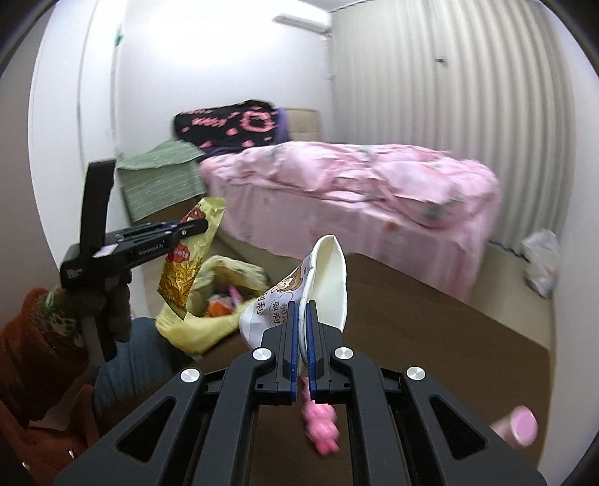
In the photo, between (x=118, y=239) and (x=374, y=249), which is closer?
(x=118, y=239)

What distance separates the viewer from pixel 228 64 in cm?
160.7

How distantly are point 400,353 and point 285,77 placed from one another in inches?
106.08

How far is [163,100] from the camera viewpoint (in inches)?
55.65

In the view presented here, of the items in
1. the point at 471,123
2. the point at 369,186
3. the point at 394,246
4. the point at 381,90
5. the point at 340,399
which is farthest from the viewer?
the point at 381,90

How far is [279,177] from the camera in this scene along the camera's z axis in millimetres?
813

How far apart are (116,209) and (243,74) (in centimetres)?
177.0

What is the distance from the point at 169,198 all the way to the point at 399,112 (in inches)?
90.93

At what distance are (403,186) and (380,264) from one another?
8.05 inches

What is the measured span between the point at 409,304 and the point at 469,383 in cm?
18.8

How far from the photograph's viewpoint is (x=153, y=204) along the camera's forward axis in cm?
143.2

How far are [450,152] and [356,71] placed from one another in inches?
56.61

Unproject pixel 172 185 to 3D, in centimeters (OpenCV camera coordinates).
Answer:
(-93.0, -47.6, 146.4)

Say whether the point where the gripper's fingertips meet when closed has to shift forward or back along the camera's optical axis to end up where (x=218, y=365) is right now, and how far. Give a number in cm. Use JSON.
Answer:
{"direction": "forward", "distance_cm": 14.0}

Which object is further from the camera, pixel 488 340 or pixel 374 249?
pixel 374 249

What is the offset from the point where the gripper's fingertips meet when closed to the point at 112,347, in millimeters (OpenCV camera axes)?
(-207, 70, 46)

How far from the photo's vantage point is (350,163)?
775mm

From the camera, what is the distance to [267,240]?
1085 mm

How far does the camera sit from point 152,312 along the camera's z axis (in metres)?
1.08

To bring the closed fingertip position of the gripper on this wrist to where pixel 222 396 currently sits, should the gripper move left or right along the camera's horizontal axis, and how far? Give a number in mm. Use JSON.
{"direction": "left", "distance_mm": 24}

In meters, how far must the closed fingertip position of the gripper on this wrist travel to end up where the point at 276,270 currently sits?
0.98

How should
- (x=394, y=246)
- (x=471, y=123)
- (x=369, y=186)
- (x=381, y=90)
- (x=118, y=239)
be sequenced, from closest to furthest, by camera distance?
(x=118, y=239) < (x=394, y=246) < (x=369, y=186) < (x=471, y=123) < (x=381, y=90)

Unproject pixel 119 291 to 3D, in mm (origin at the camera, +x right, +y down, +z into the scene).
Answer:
(-183, 41, 181)

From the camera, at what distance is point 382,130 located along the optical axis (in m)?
2.19

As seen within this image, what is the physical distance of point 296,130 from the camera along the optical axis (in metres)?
2.22

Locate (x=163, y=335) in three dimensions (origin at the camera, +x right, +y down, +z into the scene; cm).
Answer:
(-24.0, 15.0, 33.8)
